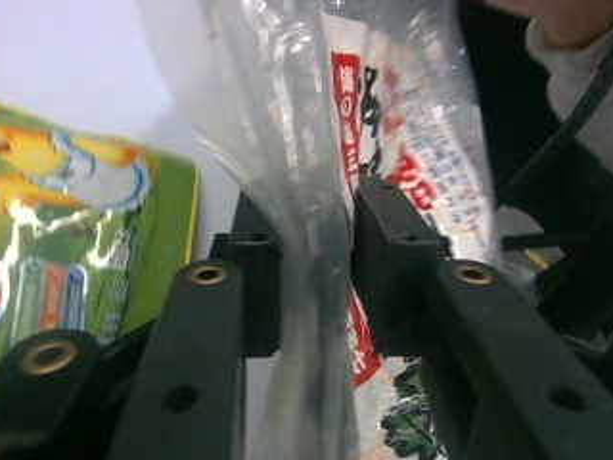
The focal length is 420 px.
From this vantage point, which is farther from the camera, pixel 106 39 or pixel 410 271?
pixel 106 39

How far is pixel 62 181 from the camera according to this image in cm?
16.9

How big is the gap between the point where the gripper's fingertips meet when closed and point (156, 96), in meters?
0.204

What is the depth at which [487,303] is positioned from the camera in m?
0.067

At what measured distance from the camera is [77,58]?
0.259 meters

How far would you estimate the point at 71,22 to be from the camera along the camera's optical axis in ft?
0.927

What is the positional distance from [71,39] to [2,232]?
0.186 meters

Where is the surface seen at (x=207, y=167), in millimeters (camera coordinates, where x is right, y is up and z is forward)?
(-58, 37, 244)

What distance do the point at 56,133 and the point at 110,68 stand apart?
0.100 metres

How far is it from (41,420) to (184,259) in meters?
0.126

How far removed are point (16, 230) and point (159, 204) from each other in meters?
0.057

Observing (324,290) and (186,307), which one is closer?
(186,307)

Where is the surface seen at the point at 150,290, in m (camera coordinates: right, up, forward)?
(-0.060, -0.023, 0.156)

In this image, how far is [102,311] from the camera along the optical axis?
5.64 inches

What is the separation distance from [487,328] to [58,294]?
5.42 inches

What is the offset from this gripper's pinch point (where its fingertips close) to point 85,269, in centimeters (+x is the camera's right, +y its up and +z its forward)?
(-8.2, -1.9, 4.1)

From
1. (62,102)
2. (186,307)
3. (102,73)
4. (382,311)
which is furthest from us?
(102,73)

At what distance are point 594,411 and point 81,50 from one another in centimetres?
31.5

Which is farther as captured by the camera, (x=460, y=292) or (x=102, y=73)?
(x=102, y=73)

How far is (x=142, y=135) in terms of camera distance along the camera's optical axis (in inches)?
9.41

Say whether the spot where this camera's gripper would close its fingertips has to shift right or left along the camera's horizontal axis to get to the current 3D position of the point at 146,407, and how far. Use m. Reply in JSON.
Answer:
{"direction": "left", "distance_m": 0.019}

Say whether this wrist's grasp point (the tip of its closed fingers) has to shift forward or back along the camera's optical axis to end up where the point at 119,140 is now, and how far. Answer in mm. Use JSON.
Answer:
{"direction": "forward", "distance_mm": 100}

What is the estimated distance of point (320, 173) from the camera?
0.092m

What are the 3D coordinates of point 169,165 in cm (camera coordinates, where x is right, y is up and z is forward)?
(-7.1, 3.3, 21.3)

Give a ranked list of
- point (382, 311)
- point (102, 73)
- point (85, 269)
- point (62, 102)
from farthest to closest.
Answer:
point (102, 73)
point (62, 102)
point (85, 269)
point (382, 311)

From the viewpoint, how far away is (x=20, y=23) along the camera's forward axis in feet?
0.846

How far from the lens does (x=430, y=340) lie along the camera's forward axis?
0.079 metres
